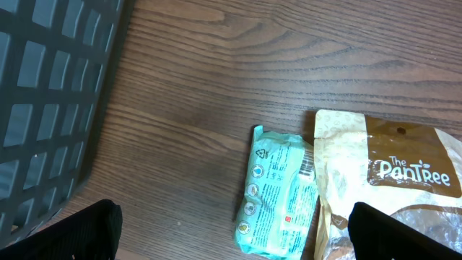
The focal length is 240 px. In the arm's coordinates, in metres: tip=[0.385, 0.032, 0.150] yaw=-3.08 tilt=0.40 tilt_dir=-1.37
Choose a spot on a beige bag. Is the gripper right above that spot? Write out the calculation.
Beige bag: at (388, 162)
Where the gripper would land: (239, 153)
Gap right in the image: about 0.128 m
Gap up in the image: about 0.001 m
Image right, in the arm's axes = (cos(yaw), sin(yaw)) = (cos(-3.08), sin(-3.08)) = (-0.998, -0.062)
Image up, in the arm's axes = (-sin(yaw), cos(yaw)) = (0.062, -0.998)
Move = gap right * image right + gap up * image up = 0.128 * (-0.998, -0.062) + 0.001 * (0.062, -0.998) = (-0.128, -0.009) m
Target = tip + move = (0.385, 0.032) + (-0.128, -0.009) = (0.257, 0.023) m
Distance to move = sqrt((-0.128)^2 + (-0.009)^2) = 0.128 m
Lined up (within 0.02 m)? 0.128 >= 0.02, so no
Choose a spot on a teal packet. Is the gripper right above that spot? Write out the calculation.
Teal packet: at (276, 210)
Where the gripper would land: (239, 153)
Gap right in the image: about 0.037 m
Gap up in the image: about -0.050 m
Image right, in the arm's axes = (cos(yaw), sin(yaw)) = (cos(-3.08), sin(-3.08)) = (-0.998, -0.062)
Image up, in the arm's axes = (-sin(yaw), cos(yaw)) = (0.062, -0.998)
Move = gap right * image right + gap up * image up = 0.037 * (-0.998, -0.062) + (-0.050) * (0.062, -0.998) = (-0.040, 0.048) m
Target = tip + move = (0.385, 0.032) + (-0.040, 0.048) = (0.345, 0.080) m
Distance to move = sqrt((-0.040)^2 + 0.048^2) = 0.062 m
Lined up (within 0.02 m)? 0.062 >= 0.02, so no
